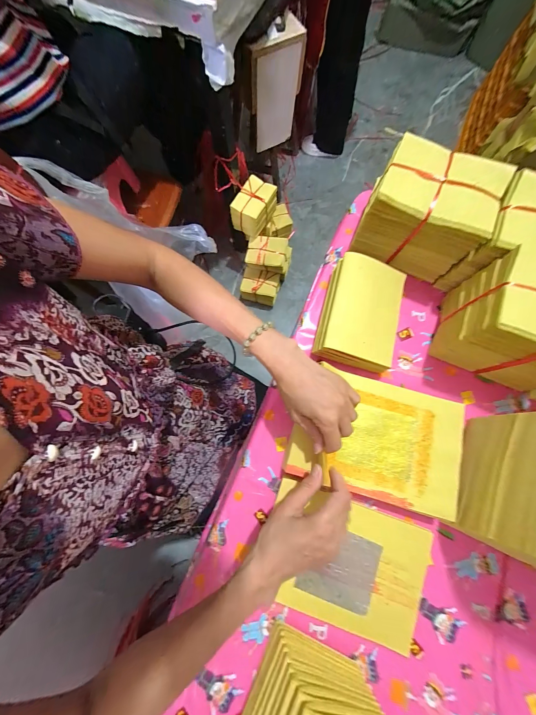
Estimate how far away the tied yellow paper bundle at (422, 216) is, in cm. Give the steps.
Opposite edges: (456, 152), (406, 274)
Actual size ≈ 20.9 cm
Size in the image = √((456 - 406)² + (274 - 152)²) = 132 px
Focal length ≈ 260 px
Depth = focal length · actual size / size in the image = 260 · 20.9 / 132 = 41.2 cm
